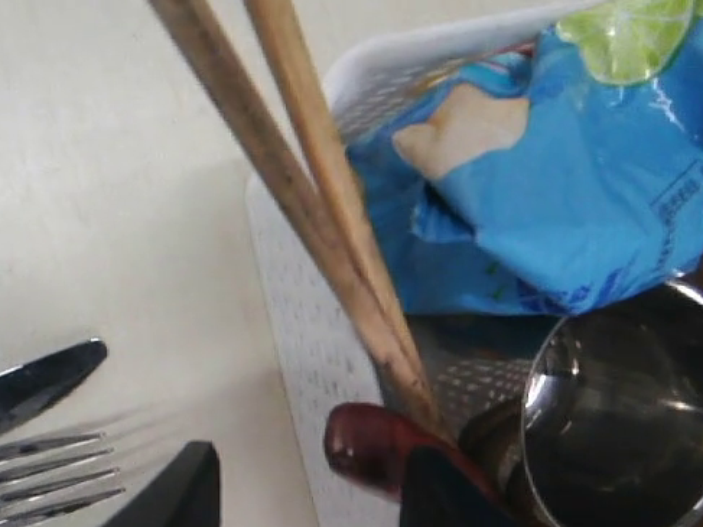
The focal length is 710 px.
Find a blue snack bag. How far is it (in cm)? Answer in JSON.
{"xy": [569, 172], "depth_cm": 13.2}
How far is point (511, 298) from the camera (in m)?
0.158
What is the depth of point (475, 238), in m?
0.126
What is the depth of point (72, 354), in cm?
21.0
